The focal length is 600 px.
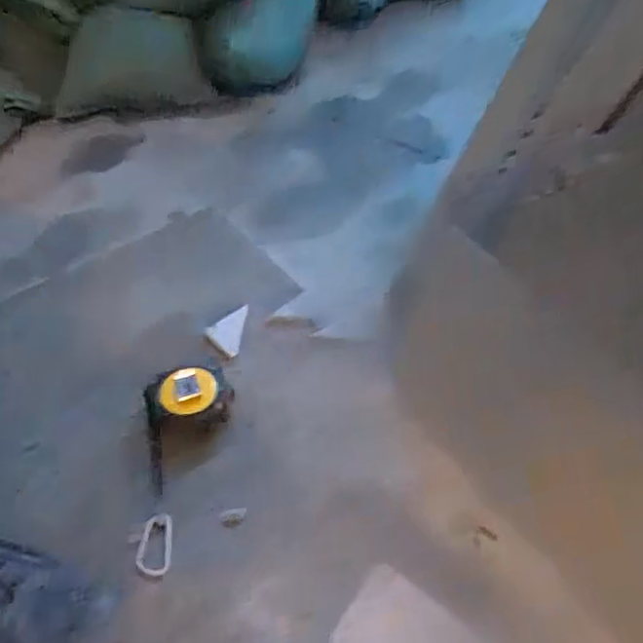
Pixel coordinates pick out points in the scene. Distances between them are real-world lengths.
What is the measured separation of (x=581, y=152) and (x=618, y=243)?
79 mm

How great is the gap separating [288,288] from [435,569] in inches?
14.28

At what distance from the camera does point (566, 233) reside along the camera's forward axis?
0.468m

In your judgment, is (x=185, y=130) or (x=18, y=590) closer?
(x=18, y=590)

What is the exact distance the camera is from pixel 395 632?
1.543 feet

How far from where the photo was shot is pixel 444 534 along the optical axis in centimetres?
54.7

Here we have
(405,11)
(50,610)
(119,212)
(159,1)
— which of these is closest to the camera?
(50,610)

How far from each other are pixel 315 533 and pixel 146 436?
0.197 m

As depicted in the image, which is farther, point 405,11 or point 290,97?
point 405,11

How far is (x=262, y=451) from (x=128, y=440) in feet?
0.450

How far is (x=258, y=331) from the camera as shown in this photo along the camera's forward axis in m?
0.692

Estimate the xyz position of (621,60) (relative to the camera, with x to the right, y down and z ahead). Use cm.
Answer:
(19.1, -16.7, 38.4)

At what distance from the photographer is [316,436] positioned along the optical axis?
1.994 ft

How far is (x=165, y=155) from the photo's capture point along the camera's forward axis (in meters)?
0.987

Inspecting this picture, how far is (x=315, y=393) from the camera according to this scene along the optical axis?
63.8 cm

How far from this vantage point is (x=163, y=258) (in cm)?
79.0

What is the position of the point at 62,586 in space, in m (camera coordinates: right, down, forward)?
(-0.198, 0.203, 0.459)

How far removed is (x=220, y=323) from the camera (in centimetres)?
68.3

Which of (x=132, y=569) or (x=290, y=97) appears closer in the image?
(x=132, y=569)

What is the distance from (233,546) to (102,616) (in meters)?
0.124

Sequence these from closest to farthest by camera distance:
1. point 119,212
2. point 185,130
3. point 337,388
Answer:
point 337,388 → point 119,212 → point 185,130

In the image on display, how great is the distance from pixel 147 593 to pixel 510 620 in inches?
11.98

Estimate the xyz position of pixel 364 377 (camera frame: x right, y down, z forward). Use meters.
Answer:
(0.046, 0.060, 0.641)
